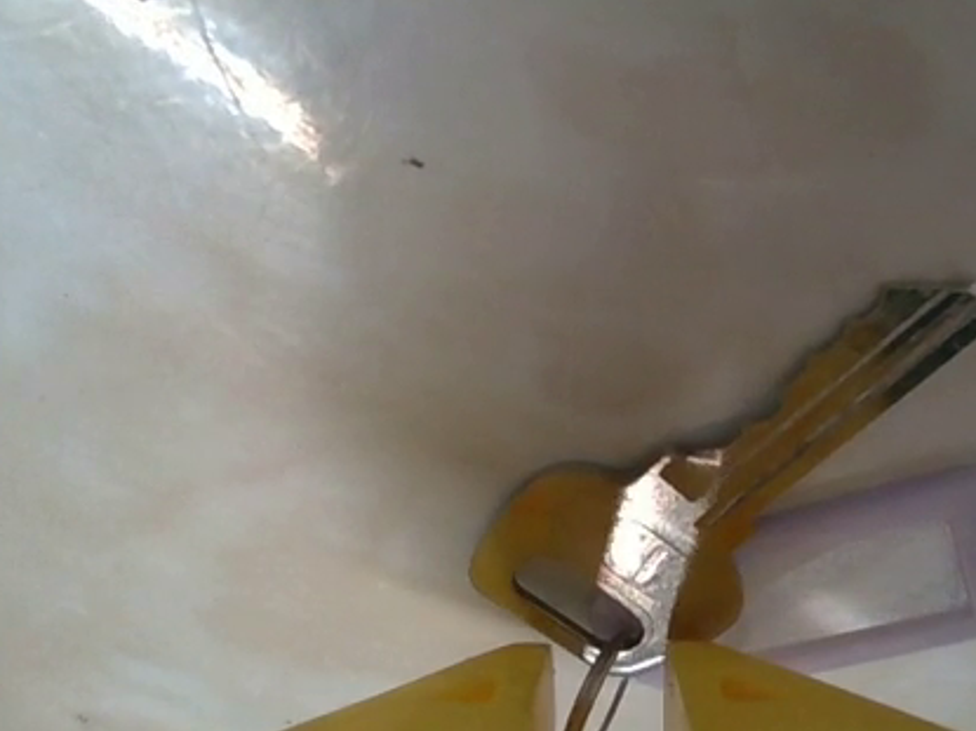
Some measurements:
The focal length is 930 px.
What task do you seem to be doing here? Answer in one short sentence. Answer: I seem to be picking up a key by its ring.
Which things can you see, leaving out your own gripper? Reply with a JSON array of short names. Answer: ["key", "key ring", "lilac plastic tag", "pale shiny surface"]
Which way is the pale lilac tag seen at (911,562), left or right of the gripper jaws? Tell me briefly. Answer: Right, as far as I can tell.
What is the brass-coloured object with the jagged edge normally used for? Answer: It is normally used for opening and closing a lock.
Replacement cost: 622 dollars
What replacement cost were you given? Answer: 622 dollars
